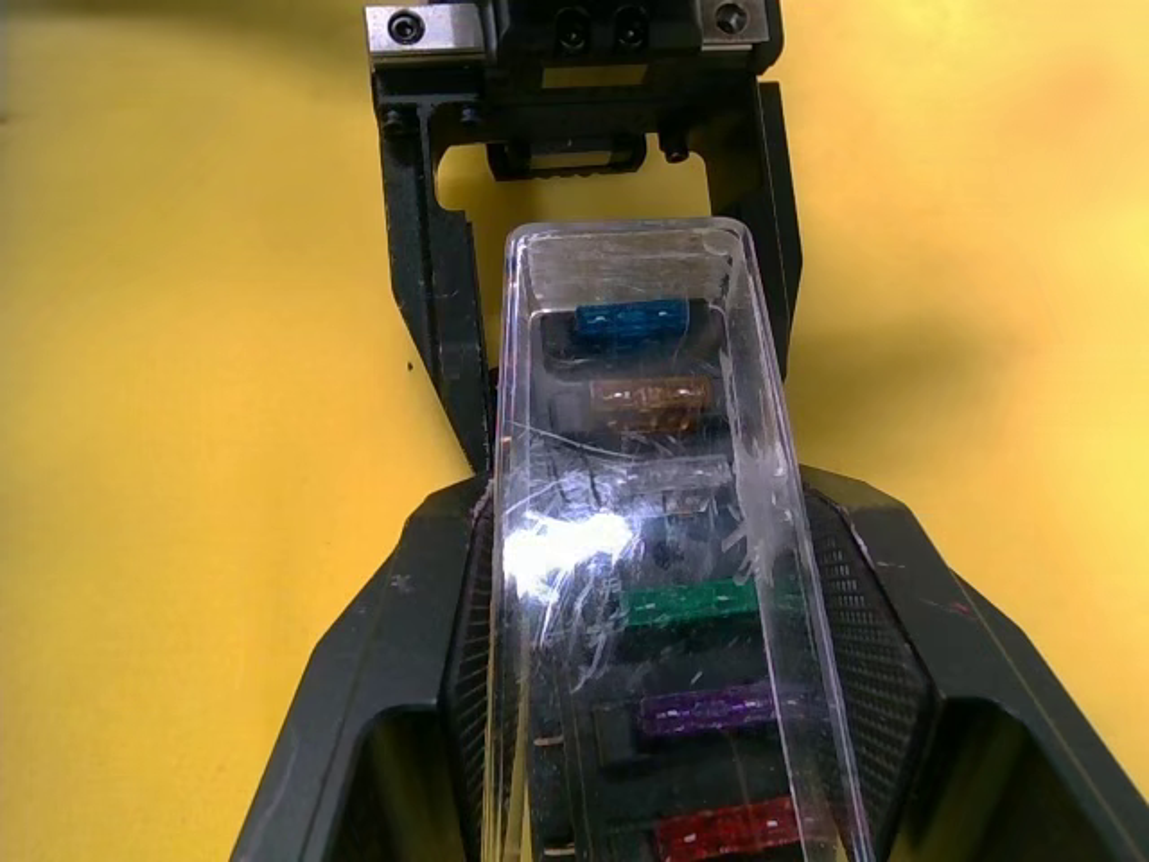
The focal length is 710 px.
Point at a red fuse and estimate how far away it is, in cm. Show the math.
Location: (656, 404)
Edge pixels: (591, 404), (710, 404)
Size in pixels = 710 - 591 = 119 px
Real size ~ 1.7 cm
Depth = focal length * real size / size in pixels = 710 * 1.7 / 119 = 10.1 cm
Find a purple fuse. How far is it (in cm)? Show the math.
Location: (736, 708)
Edge pixels: (640, 720), (772, 703)
Size in pixels = sqrt((772 - 640)**2 + (720 - 703)**2) = 133 px
Real size ~ 1.5 cm
Depth = focal length * real size / size in pixels = 710 * 1.5 / 133 = 8.0 cm
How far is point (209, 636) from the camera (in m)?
0.120
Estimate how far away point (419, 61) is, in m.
0.121
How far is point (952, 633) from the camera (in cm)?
6.2
